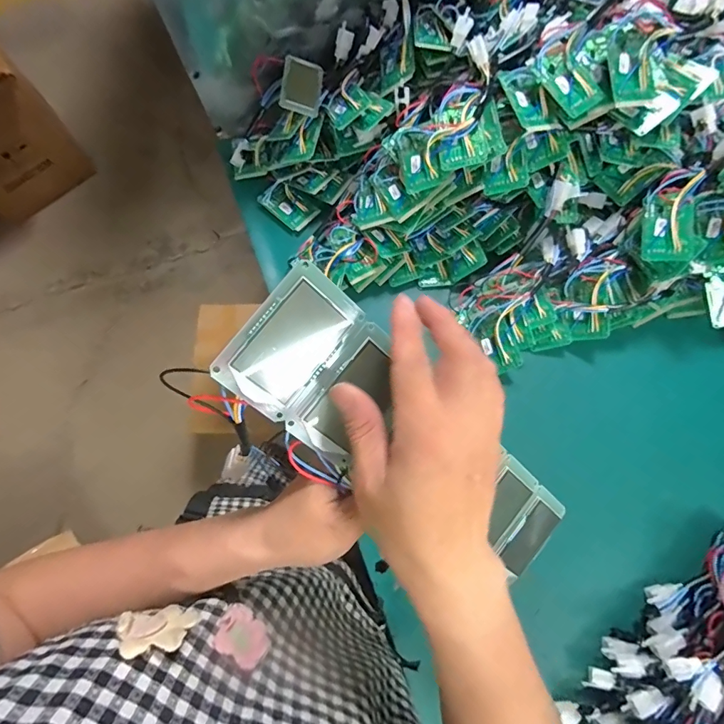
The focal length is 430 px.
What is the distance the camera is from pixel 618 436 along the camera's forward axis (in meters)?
0.521

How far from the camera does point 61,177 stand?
154.9cm

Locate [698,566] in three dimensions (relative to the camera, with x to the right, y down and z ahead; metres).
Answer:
(0.374, 0.227, 0.478)

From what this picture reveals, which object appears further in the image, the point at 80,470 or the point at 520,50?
the point at 80,470

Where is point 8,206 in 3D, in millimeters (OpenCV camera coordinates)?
(-1238, -546, 1509)

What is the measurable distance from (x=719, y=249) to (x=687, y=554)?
1.111ft

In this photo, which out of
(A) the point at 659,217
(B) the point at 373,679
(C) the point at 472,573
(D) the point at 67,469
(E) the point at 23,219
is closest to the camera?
(C) the point at 472,573

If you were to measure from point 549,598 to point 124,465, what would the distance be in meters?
1.422

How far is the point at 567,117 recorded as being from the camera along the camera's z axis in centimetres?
46.4

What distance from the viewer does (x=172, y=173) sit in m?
1.548

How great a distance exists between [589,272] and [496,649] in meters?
0.468

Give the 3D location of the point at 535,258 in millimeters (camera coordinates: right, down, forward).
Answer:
(221, -132, 549)

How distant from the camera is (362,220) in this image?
21.52 inches

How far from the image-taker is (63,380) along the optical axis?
1.461 meters

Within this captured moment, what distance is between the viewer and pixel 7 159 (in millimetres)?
1391

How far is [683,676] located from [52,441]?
1.674 metres

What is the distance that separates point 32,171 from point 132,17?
0.842 m

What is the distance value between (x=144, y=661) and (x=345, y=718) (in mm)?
126

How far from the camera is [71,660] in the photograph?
201 mm

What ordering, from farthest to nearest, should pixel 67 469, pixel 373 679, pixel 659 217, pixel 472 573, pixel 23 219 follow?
pixel 23 219 > pixel 67 469 > pixel 659 217 > pixel 373 679 > pixel 472 573

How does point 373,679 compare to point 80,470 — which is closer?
point 373,679

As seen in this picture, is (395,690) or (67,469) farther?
(67,469)

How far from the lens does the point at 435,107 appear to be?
1.635 ft
